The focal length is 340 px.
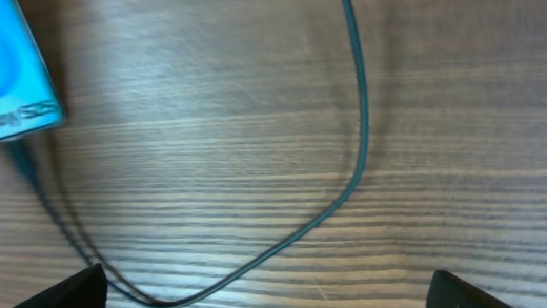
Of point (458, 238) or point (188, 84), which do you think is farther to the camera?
point (188, 84)

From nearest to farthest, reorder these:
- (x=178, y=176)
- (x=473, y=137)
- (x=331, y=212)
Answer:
(x=473, y=137) < (x=331, y=212) < (x=178, y=176)

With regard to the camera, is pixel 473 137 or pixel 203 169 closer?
pixel 473 137

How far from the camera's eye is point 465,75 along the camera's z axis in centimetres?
16.5

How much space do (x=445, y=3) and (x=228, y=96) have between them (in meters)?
0.12

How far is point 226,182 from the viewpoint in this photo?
0.20 m

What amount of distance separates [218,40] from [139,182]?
103mm

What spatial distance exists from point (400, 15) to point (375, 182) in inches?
3.33

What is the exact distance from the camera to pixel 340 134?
0.601 ft

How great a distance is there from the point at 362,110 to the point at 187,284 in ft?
0.51

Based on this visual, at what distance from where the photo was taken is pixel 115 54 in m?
0.21

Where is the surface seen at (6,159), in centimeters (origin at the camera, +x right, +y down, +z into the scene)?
(-19.7, 0.4, 24.6)

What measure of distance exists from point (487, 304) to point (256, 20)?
0.540 feet

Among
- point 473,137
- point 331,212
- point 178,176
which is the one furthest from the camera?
point 178,176

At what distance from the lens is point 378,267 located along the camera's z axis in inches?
7.38

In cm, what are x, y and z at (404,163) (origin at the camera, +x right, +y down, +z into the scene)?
(6.8, 0.5, 17.7)

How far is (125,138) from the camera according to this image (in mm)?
218

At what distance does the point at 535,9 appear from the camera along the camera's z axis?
0.15 m

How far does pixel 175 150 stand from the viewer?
8.25 inches

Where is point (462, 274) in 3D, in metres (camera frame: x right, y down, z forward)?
(0.098, 0.063, 0.177)

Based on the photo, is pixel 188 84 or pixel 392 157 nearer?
pixel 392 157

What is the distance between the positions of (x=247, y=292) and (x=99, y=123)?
145mm

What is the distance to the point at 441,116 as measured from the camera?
0.556 ft
